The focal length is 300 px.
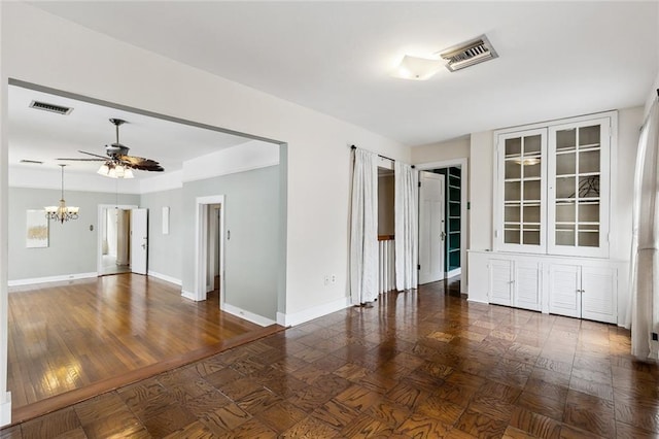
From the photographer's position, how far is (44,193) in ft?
26.0

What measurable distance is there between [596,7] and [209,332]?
5385 millimetres

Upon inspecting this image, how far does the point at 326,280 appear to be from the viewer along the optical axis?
13.7 feet

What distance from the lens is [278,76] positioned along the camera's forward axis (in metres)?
2.98

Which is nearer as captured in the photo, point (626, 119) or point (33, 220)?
point (626, 119)

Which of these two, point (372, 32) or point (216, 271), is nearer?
point (372, 32)

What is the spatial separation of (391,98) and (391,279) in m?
3.30

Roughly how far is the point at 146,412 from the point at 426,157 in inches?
214

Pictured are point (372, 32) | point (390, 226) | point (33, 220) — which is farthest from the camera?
point (33, 220)

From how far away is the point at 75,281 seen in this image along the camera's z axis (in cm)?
793

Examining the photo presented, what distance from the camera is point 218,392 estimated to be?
89.2 inches

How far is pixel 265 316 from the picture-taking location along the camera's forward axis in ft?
15.9

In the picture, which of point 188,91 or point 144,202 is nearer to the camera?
point 188,91

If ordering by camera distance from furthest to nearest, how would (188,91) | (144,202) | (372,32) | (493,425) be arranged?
(144,202) → (188,91) → (372,32) → (493,425)

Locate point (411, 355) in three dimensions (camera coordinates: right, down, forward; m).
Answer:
(0.78, 1.29, 2.89)

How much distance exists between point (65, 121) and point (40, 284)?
19.3 feet

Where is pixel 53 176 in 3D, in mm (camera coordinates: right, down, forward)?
(-7307, -1129, 8008)

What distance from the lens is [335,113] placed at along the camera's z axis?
4.10m

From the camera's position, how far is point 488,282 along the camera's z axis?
15.3ft

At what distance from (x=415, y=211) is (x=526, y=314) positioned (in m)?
2.40

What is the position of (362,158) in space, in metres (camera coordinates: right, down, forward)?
(0.51, -0.93, 4.60)

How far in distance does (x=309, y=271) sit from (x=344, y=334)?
2.99 ft

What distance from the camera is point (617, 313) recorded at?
12.2 feet
